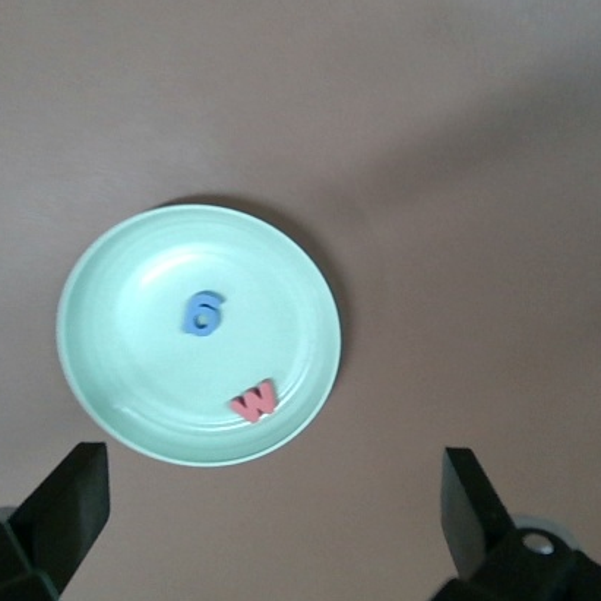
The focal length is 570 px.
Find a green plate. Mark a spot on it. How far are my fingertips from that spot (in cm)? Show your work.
Where the fingertips would meet: pixel (277, 475), depth ≈ 16.4 cm
Green plate: pixel (193, 304), depth ≈ 41.0 cm
Ahead = object depth - fingertip depth = 41.0 - 16.4 = 24.6 cm
Right of the fingertips ≈ -7.6 cm
Down from the fingertips ≈ -3.0 cm
Straight-line distance = √(ahead² + right² + down²) = √(24.6² + (-7.6)² + (-3.0)²) = 25.9 cm
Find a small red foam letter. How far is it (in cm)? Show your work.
Location: (258, 401)
Edges: (238, 413), (274, 393)
Size in the image = √((274 - 238)² + (413 - 393)²) = 41 px
Physical size ≈ 3.2 cm
Depth = focal length · physical size / size in the image = 570 · 3.2 / 41 = 44.5 cm
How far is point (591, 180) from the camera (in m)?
0.403
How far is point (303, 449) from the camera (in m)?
0.454
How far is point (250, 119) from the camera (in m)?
0.389
